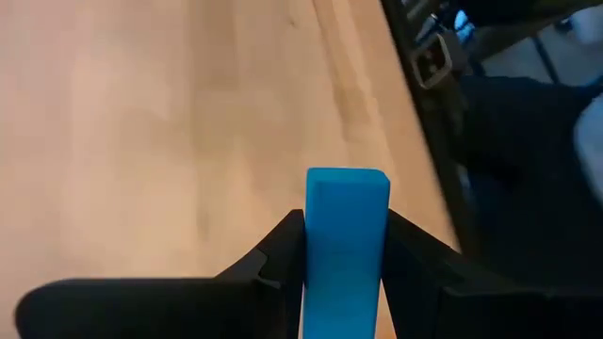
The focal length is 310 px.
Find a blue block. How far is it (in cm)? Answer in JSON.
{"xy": [347, 247], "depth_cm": 8.7}
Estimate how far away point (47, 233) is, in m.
0.212
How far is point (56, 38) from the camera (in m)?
0.260
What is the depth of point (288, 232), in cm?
8.4
